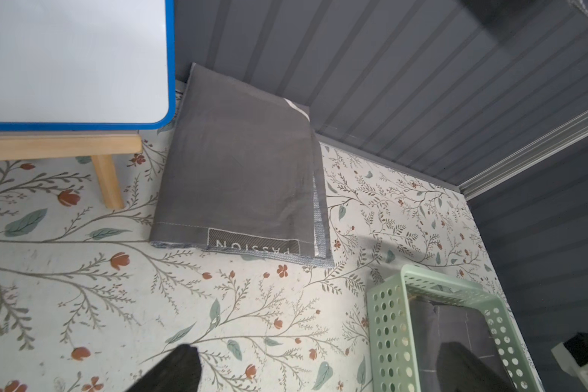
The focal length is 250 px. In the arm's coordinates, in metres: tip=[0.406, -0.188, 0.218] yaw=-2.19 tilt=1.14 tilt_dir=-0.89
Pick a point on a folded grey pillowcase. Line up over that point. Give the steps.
Folded grey pillowcase: pixel (240, 174)
Going straight down, the gripper lands at: (206, 379)
Gap right in the picture: about -0.013 m (as if seen from straight overhead; perspective puts the point's pixel right of the landing spot)
Gap up in the picture: about 0.212 m
Picture right, in the arm's axes = (cos(yaw), sin(yaw)) = (cos(-2.19), sin(-2.19)) = (-0.580, -0.814)
Picture up, in the arm's axes = (-sin(yaw), cos(yaw)) = (0.814, -0.580)
Move = gap right * picture right + gap up * picture up = -0.013 * (-0.580, -0.814) + 0.212 * (0.814, -0.580) = (0.180, -0.112) m
Target = tip + move = (0.406, -0.188) + (0.180, -0.112) = (0.586, -0.300) m
Distance to move = sqrt(0.180^2 + (-0.112)^2) = 0.212 m
Already lined up (within 0.02 m)? 0.212 >= 0.02, so no
